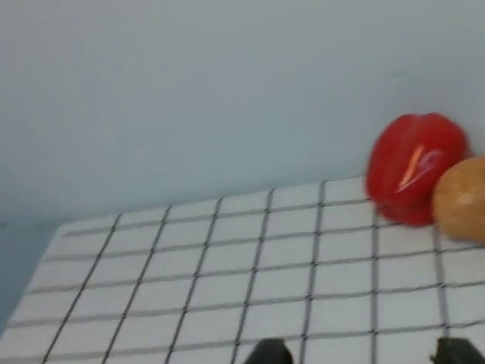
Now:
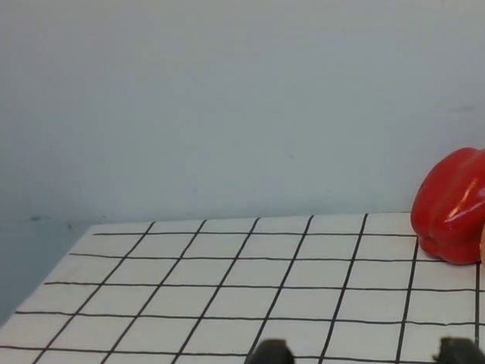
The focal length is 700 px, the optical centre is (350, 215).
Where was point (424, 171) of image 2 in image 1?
[375, 135]
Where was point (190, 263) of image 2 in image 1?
[163, 255]
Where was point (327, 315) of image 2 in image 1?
[303, 293]
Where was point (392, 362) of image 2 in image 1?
[369, 333]
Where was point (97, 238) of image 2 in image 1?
[68, 239]
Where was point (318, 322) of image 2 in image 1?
[295, 302]
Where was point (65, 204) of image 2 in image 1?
[29, 207]
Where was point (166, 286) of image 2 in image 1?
[145, 282]
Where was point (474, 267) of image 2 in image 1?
[430, 228]
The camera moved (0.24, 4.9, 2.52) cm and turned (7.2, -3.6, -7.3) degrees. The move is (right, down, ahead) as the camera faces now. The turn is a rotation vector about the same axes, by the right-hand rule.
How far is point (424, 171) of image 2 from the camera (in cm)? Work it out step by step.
Match in image 1: (375, 135)
Lens distortion: small
With the camera's turn undone = (375, 135) rotated by (-7.2, 3.6, 7.3) degrees = (423, 230)
Shift in y = 230 − 171 = 59 px
Pixels from centre = 230 − 215 = 15 px
Depth = (focal length × move down − pixels from centre × move ahead) ÷ shift = (700 × 4.9 − 15 × 2.52) ÷ 59 = (3430 − 37.8) ÷ 59 = 3392.2 ÷ 59 = 57.5 cm
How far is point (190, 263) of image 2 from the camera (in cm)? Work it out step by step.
Match in image 1: (163, 255)
Lens distortion: small
With the camera's turn undone = (163, 255) rotated by (-7.2, 3.6, 7.3) degrees = (198, 321)
Shift in y = 321 − 263 = 58 px
Pixels from centre = 321 − 215 = 106 px
Depth = (focal length × move down − pixels from centre × move ahead) ÷ shift = (700 × 4.9 − 106 × 2.52) ÷ 58 = (3430 − 267.12) ÷ 58 = 3162.88 ÷ 58 = 54.5 cm
